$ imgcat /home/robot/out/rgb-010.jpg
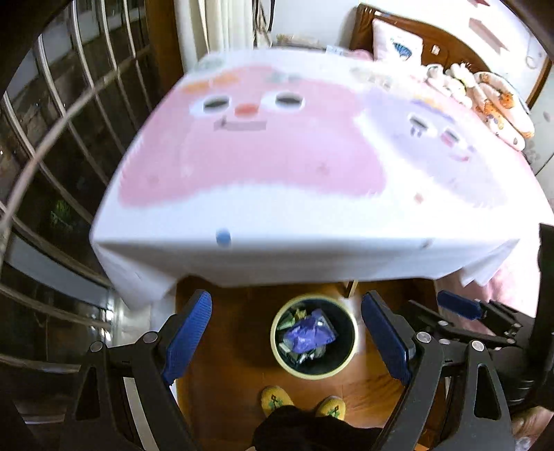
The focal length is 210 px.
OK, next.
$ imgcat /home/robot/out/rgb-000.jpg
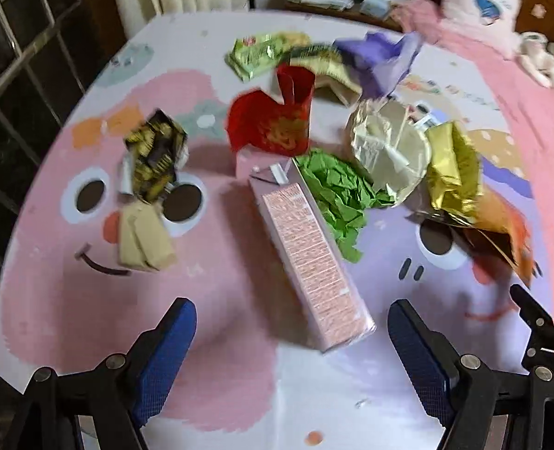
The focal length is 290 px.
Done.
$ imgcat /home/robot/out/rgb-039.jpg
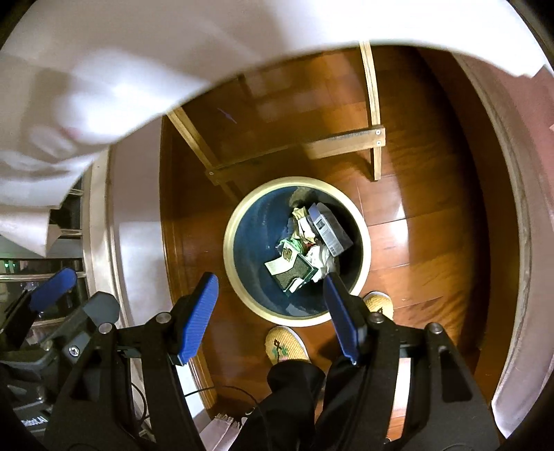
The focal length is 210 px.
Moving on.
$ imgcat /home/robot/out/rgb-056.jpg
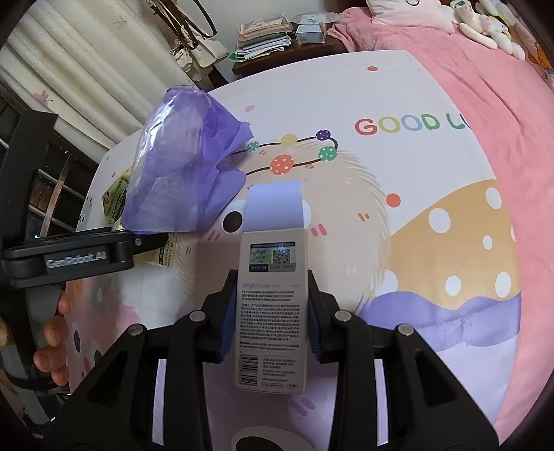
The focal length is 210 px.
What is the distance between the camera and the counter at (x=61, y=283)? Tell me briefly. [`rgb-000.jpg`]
About 22.2 cm.

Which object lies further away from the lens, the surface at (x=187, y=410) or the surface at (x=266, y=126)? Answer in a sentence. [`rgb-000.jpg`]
The surface at (x=266, y=126) is the farther one.

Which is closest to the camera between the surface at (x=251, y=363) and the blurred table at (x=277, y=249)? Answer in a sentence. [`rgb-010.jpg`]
I'd say the blurred table at (x=277, y=249).

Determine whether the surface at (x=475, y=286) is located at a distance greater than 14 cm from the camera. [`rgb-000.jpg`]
yes

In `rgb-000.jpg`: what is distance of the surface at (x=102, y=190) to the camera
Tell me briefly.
About 26.7 cm from the camera.

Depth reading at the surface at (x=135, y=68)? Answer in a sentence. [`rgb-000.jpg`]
That's 36.1 cm.

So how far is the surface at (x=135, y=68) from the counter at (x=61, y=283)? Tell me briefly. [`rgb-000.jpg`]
Approximately 33.3 cm.

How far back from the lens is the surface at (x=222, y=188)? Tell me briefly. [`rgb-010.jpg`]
Somewhere near 20.2 cm.

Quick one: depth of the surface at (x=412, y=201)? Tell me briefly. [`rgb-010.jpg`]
21.5 cm.

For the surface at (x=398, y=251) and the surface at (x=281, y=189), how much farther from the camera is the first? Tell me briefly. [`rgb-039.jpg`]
By about 14.3 cm.

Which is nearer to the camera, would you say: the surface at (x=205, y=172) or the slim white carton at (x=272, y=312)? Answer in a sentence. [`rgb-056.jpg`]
The slim white carton at (x=272, y=312) is closer to the camera.

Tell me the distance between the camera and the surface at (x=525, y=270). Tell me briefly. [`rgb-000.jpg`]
Close to 21.1 cm.

